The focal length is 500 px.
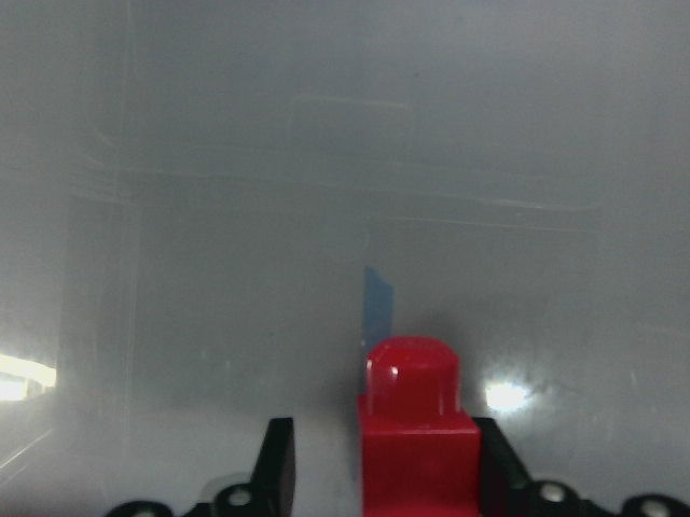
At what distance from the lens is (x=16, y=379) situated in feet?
0.53

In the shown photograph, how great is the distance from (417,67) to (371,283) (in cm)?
7.2

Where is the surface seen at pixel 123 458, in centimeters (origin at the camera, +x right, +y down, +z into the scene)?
(-7.5, 6.6, 16.5)

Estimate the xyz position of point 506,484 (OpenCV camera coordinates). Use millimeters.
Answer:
(38, 55, 122)

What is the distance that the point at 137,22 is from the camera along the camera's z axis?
6.13 inches

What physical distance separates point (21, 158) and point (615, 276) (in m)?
0.20

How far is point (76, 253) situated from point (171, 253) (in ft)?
0.10

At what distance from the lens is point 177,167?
15.9cm

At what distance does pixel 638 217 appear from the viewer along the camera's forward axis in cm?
16.6

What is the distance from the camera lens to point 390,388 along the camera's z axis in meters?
0.14

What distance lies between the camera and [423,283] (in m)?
0.17

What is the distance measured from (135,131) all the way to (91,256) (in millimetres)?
43

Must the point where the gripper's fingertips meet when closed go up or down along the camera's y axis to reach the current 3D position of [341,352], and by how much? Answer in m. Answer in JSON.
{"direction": "up", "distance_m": 0.027}

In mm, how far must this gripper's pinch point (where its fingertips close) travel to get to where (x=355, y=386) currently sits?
19

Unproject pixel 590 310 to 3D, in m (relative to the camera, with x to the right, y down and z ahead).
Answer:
(0.081, 0.018, 0.168)

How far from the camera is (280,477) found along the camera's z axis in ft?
0.41

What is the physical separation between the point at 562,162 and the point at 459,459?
0.327 ft

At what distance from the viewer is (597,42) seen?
0.531 feet

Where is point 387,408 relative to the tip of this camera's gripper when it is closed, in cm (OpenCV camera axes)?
(-0.1, -1.7, -2.2)

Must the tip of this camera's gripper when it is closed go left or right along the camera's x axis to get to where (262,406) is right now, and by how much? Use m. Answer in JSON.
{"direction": "left", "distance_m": 0.041}

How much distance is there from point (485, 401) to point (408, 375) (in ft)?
0.15

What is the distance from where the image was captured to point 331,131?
0.16 meters
